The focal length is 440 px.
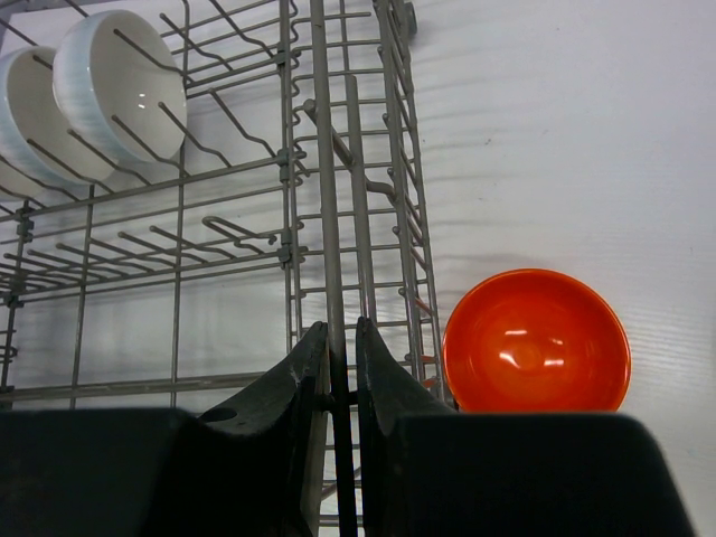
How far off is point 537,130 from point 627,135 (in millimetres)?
64

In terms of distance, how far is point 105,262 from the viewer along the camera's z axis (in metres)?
0.431

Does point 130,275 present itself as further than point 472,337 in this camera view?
Yes

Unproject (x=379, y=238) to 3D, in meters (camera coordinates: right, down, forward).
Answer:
(0.016, -0.027, 0.359)

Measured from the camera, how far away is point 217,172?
401 mm

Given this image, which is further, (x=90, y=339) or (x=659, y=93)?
(x=90, y=339)

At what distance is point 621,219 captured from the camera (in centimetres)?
32.1

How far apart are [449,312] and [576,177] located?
0.466 ft

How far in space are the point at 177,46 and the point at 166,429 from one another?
52.3 cm

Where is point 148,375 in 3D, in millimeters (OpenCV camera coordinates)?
(-197, 96, 408)

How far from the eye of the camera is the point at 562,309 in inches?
11.64

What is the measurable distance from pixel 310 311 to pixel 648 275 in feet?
0.821

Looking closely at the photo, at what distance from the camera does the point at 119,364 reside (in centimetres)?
42.2

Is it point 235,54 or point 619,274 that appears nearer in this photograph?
point 619,274

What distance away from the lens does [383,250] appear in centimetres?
35.6

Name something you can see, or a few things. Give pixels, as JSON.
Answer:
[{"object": "large grey wire dish rack", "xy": [321, 134]}]

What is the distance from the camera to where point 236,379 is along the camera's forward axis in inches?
14.15

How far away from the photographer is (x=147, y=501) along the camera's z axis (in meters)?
0.030
